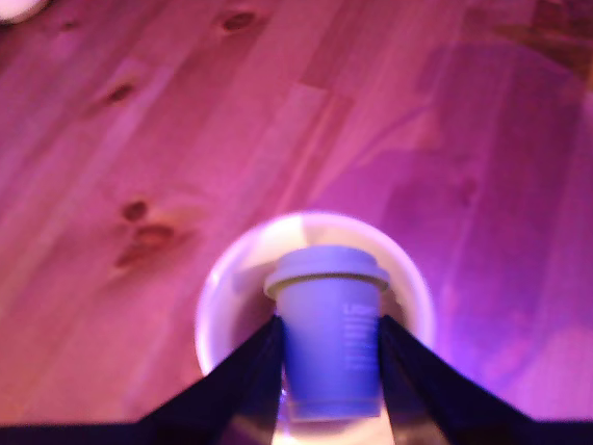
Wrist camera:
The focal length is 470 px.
The distance between the camera and the capsule near column 330, row 333 comes out to 4.4 in.
The distance from pixel column 505, row 350 to the capsule near column 330, row 333 is 6.1 in.
In this photo, of pixel column 371, row 200 and pixel column 35, row 16, the one closer to the camera is pixel column 371, row 200.
Between pixel column 464, row 113 and pixel column 138, row 57, the object deeper in the scene is pixel column 138, row 57.
In this photo, of pixel column 590, row 202 and pixel column 369, row 368, the more distant one is pixel column 590, row 202.
The distance between the camera and pixel column 505, row 350 comes out to 9.1 in.
